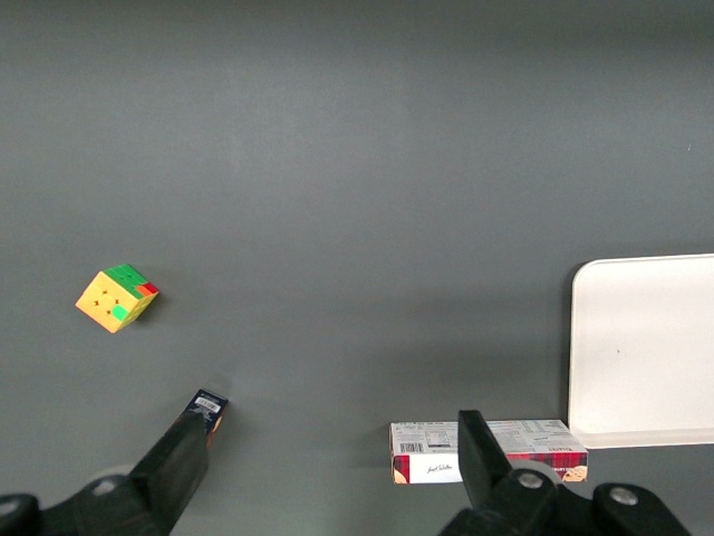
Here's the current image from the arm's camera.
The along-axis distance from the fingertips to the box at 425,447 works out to 34.5 centimetres.
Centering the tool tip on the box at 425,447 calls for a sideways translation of 9.6 centimetres to the right.
